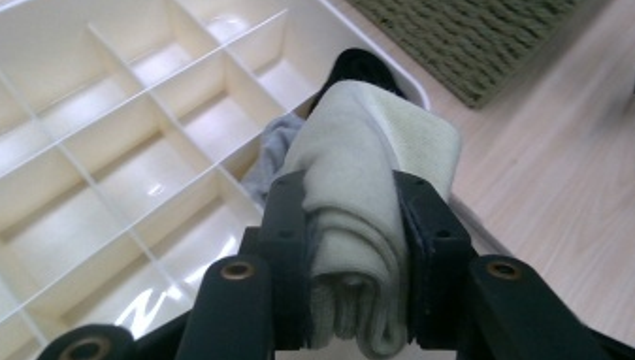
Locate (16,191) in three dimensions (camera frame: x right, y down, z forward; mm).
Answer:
(-165, 6, 218)

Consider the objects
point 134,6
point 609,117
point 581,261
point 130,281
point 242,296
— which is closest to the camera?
point 242,296

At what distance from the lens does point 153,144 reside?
27.5 cm

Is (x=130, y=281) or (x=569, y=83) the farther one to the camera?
(x=569, y=83)

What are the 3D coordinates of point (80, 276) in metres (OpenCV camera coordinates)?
(-0.121, 0.049, 0.204)

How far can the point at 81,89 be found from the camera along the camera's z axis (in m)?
0.279

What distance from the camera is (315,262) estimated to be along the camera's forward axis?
0.086 m

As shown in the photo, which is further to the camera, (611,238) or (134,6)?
(611,238)

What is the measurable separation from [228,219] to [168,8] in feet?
0.513

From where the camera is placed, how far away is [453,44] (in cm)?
32.2

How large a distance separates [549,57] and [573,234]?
17.8 centimetres

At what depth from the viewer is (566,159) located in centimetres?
34.9

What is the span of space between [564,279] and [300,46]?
0.850 ft

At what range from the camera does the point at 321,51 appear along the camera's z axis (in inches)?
11.36

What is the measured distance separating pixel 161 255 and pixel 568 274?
0.288 meters

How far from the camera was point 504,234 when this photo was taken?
12.09 inches

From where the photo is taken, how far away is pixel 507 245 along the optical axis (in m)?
0.304
